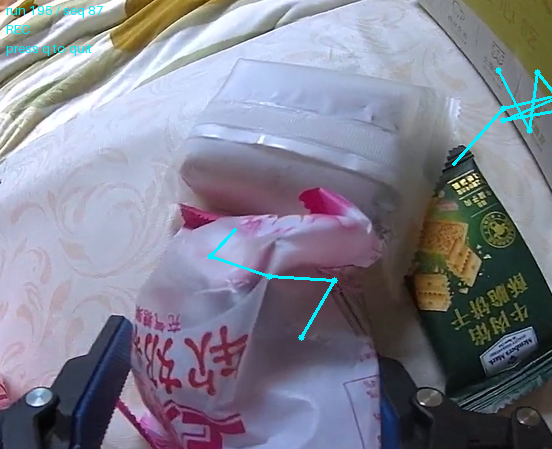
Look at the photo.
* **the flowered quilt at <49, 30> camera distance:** 58.6 cm
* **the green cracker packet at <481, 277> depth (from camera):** 11.0 cm
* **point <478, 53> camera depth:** 14.3 cm
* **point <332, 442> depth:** 7.2 cm
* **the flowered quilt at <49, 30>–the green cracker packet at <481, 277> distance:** 83.4 cm
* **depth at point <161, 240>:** 16.1 cm
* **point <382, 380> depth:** 8.6 cm
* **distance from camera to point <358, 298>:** 10.4 cm
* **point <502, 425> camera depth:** 6.7 cm
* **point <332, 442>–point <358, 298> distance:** 4.3 cm
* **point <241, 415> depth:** 7.9 cm
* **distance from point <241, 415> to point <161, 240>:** 10.1 cm
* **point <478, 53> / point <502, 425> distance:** 15.5 cm
